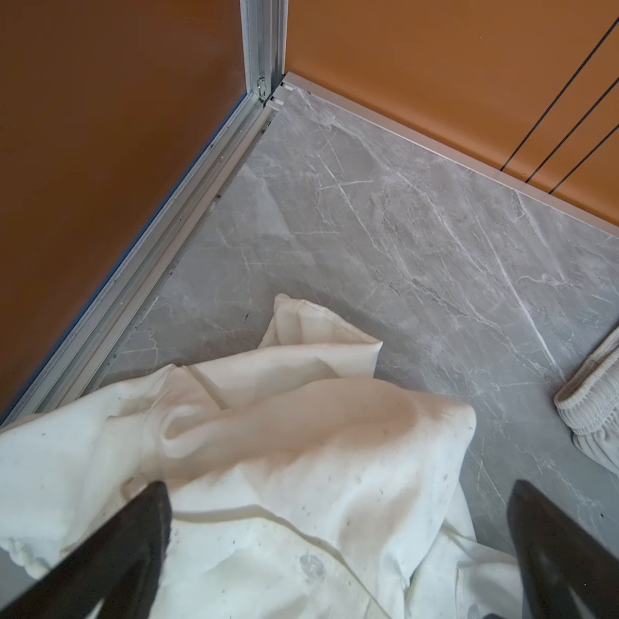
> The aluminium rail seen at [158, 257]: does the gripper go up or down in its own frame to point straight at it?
down
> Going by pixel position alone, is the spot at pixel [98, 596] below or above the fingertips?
below
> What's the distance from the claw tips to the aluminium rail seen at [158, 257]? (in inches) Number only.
12.3
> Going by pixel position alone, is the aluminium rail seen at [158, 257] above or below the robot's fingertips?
above
